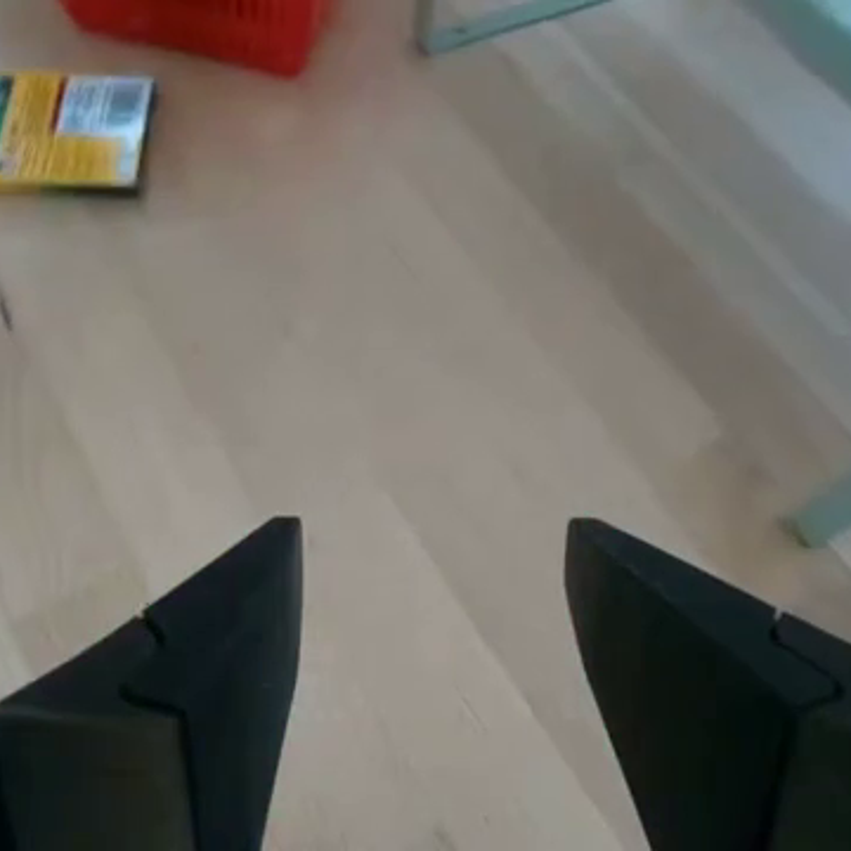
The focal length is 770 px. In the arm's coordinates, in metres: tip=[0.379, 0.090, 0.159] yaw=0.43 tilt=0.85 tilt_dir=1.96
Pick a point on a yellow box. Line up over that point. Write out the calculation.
Yellow box: at (27, 131)
Spot straight below the gripper: (376, 714)
Error right in the image ≈ -0.165 m
Error up in the image ≈ 0.248 m
Image right, in the arm's axes = (cos(yaw), sin(yaw)) = (cos(0.43), sin(0.43)) = (0.909, 0.417)
Image up, in the arm's axes = (-sin(yaw), cos(yaw)) = (-0.417, 0.909)
Move = error right × image right + error up × image up = -0.165 × (0.909, 0.417) + 0.248 × (-0.417, 0.909) = (-0.253, 0.157) m
New position = tip + move = (0.379, 0.090) + (-0.253, 0.157) = (0.126, 0.247) m
Length of the move = √((-0.253)² + 0.157²) = 0.298 m
Lined up before moving (within 0.02 m)? 0.298 ≥ 0.02, so no
